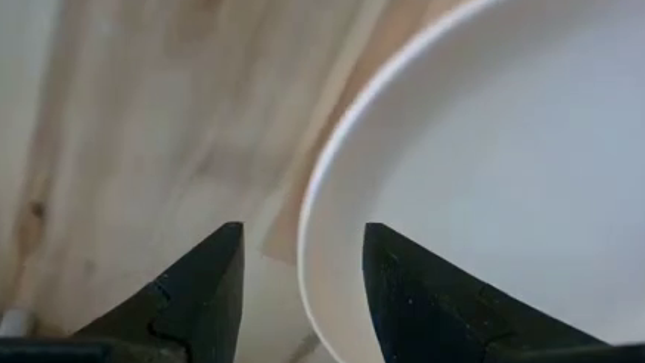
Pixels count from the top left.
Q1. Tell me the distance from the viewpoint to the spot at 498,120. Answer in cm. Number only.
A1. 16.6

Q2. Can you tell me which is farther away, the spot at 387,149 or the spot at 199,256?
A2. spot at 387,149

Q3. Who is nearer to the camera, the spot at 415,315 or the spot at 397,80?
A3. spot at 415,315

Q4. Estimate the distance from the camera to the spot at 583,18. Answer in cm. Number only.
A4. 15.2

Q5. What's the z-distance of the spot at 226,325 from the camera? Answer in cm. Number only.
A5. 8.2

